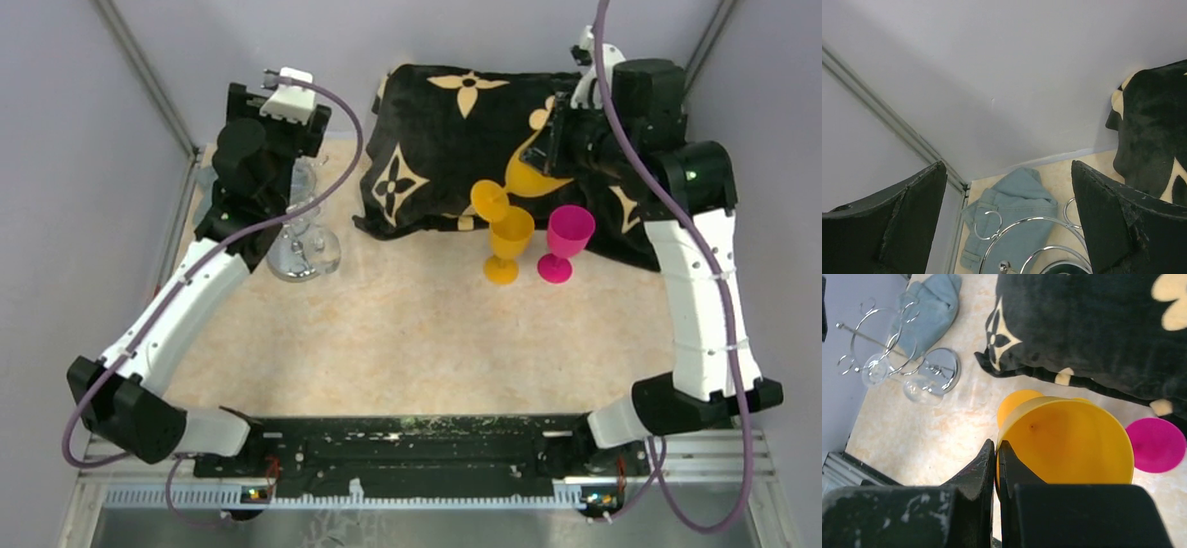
| lateral move to align with the grey-blue cloth at pixel x=1015, y=217 | 19 millimetres right |
| the grey-blue cloth at pixel x=1015, y=217 distance along gripper axis | 120 millimetres |
